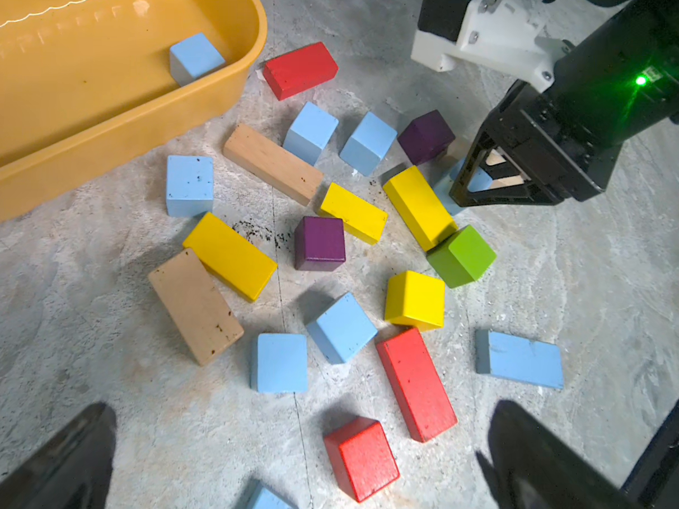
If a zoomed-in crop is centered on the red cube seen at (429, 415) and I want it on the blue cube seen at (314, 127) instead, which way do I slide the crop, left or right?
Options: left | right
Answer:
left
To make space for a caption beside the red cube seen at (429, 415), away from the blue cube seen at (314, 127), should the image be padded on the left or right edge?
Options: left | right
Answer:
right
